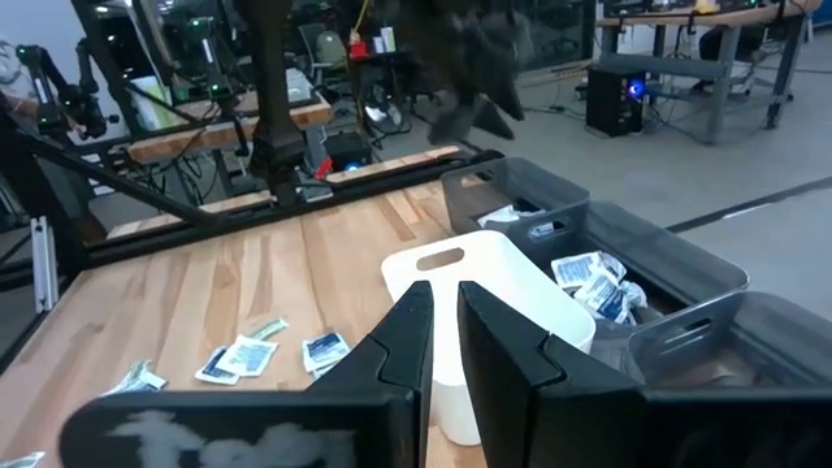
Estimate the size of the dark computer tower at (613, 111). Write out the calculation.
Actual size ≈ 47.0 cm
Opposite edges: (612, 136), (617, 69)
Apparent size = √((617 − 612)² + (136 − 69)²) = 67 px
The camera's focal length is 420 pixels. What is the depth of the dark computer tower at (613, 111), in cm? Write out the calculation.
Depth = focal length × actual size ÷ apparent size = 420 × 47.0 ÷ 67 = 294.6 cm
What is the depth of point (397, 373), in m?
0.062
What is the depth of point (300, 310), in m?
0.526
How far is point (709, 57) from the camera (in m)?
2.366
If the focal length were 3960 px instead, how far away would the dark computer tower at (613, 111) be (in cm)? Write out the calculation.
Depth = focal length × actual size ÷ apparent size = 3960 × 47.0 ÷ 67 = 2777.9 cm
